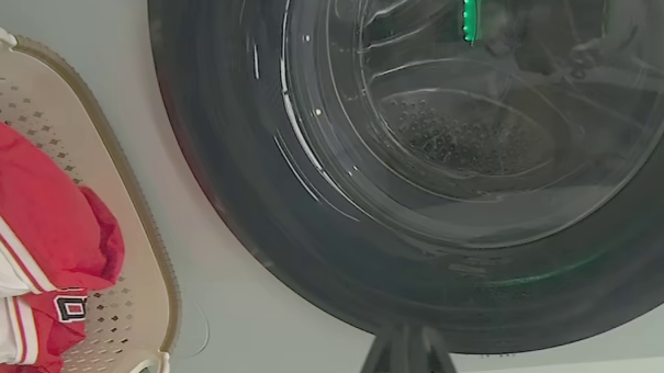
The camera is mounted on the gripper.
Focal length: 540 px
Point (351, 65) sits 19.2 inches from the camera.
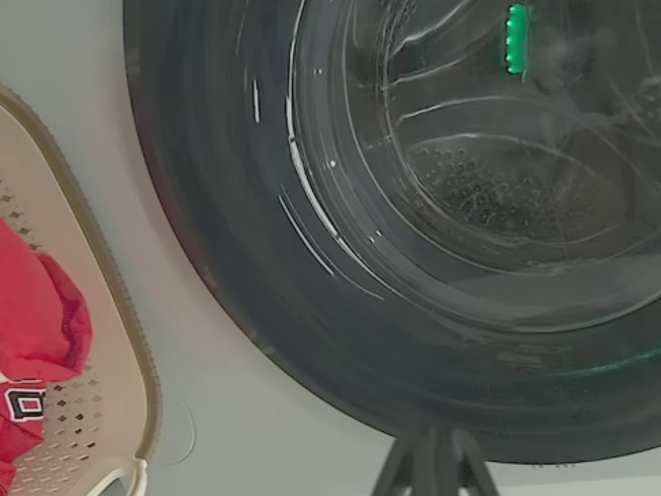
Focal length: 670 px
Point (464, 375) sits 18.4 inches from the camera.
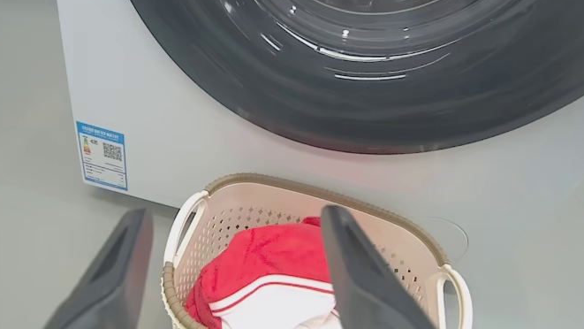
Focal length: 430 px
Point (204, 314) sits 16.7 inches from the camera.
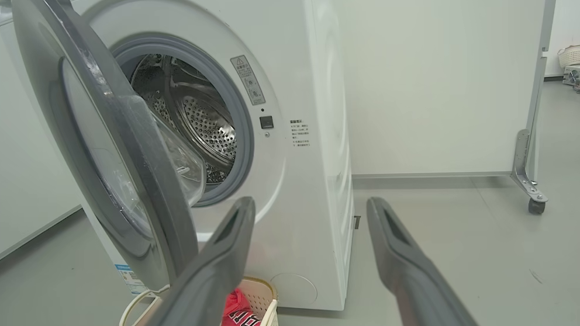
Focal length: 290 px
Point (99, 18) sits 20.1 inches from the camera.
